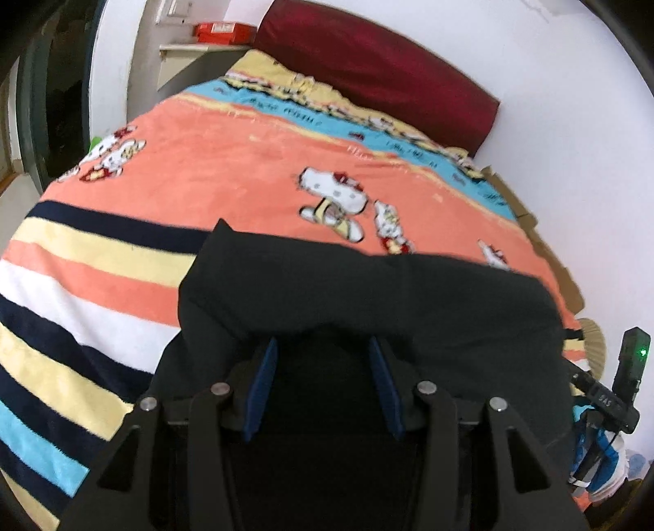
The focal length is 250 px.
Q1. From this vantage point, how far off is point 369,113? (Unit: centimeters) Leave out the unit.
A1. 102.9

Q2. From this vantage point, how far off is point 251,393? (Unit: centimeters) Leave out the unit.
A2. 7.7

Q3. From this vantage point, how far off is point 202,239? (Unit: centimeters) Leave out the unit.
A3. 24.5

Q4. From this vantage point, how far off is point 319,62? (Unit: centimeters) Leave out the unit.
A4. 88.9

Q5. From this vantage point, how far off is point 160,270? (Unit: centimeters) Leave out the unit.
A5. 20.4

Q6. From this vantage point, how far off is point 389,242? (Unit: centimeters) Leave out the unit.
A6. 42.8

